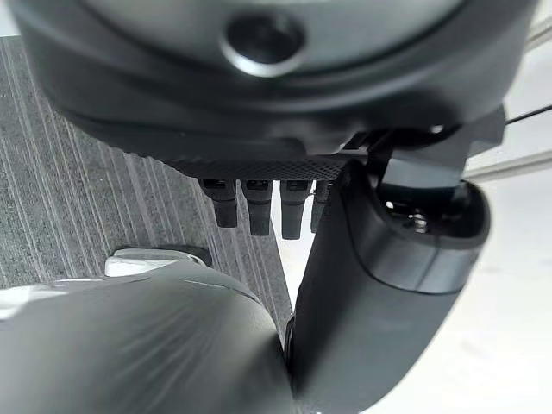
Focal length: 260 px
Operator: Which sits in front relative to the camera, the point at [50, 195] or the point at [399, 347]?
Robot: The point at [399, 347].
Operator: the camera and the point at [227, 261] more than 10 inches apart?
Robot: Yep.
Operator: what depth is the point at [153, 319] at
Robot: Approximately 3.0 inches.
